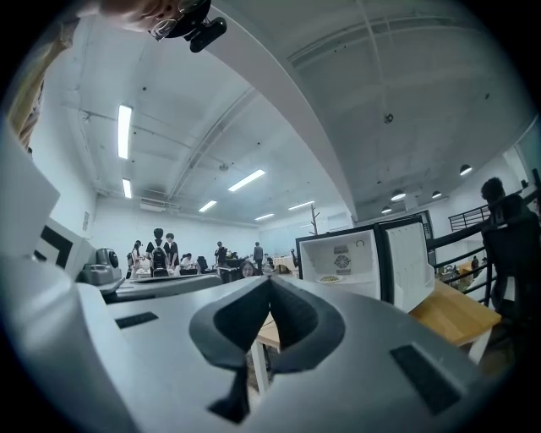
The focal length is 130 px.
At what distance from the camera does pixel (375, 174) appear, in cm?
340.5cm

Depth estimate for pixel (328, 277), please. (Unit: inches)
25.2in

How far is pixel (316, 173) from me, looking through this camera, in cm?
410.2cm

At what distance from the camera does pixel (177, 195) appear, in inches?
162.5in

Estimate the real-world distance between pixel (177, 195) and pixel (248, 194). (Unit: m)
2.784m

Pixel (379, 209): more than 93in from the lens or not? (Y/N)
Y

